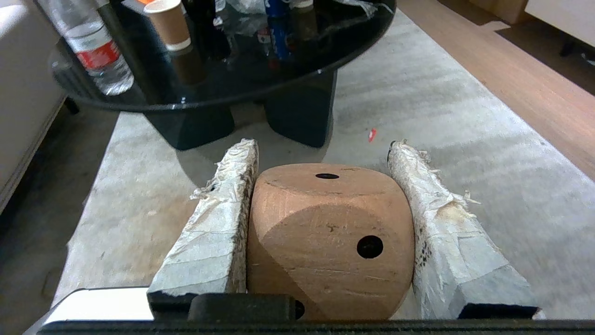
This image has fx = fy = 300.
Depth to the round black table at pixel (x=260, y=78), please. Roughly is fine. 58 cm.
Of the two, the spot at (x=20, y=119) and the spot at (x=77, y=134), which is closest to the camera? The spot at (x=20, y=119).
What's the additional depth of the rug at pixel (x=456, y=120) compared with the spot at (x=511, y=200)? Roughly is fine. 24 cm.
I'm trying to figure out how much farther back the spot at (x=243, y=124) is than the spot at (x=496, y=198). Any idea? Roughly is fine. 33 cm.
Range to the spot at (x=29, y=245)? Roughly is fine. 91 cm.
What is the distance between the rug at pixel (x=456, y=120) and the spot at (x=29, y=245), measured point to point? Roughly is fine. 147 cm.
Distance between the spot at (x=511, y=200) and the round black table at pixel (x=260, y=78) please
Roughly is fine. 77 cm.
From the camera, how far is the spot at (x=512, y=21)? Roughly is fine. 147 cm.
